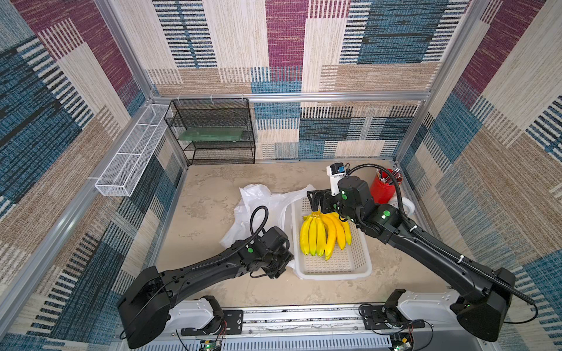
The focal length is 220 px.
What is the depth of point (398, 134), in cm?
115.7
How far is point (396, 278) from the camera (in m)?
0.841
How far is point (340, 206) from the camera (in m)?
0.614
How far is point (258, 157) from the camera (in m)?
1.251
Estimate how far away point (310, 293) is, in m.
0.809
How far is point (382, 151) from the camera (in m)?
1.243
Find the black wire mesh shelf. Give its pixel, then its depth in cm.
(210, 134), 95.8 cm
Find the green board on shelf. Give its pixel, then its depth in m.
(190, 134), 1.009 m
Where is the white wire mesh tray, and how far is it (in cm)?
(138, 154), 72.2 cm
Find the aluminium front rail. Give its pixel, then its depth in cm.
(314, 327), 73.8 cm
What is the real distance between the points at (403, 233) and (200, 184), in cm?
95.8
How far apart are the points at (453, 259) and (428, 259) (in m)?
0.042
